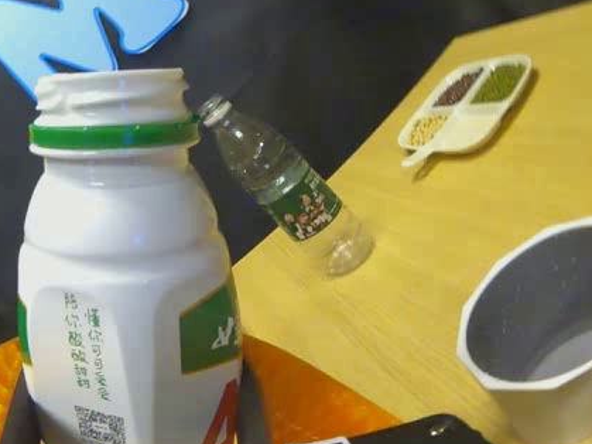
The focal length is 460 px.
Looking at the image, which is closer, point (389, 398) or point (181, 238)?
point (181, 238)

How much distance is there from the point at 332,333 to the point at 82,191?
1.009ft

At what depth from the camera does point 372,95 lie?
769 millimetres

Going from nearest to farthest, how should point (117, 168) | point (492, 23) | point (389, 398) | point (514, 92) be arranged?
1. point (117, 168)
2. point (389, 398)
3. point (514, 92)
4. point (492, 23)

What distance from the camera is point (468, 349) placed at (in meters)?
0.143

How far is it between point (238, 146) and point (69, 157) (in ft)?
1.097

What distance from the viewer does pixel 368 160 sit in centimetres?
61.6

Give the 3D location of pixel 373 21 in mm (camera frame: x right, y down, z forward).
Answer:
(159, -386, 742)

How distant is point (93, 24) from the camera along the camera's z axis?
61.5 cm

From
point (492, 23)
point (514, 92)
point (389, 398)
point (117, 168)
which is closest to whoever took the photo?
point (117, 168)

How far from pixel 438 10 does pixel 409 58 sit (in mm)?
136

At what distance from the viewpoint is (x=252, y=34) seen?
0.691 meters

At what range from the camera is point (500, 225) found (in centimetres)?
33.1

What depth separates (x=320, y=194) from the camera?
0.418 meters

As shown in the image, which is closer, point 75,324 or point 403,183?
point 75,324

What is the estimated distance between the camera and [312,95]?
74.0cm

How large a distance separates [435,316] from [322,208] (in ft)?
0.531

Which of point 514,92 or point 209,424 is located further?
point 514,92

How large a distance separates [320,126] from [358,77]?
121 mm

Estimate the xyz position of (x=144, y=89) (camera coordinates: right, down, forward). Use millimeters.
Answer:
(-28, -29, 81)

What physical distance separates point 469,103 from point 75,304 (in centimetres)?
50.4

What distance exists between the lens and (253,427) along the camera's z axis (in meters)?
0.096

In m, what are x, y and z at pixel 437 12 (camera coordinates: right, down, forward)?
(0.297, -0.423, 0.770)
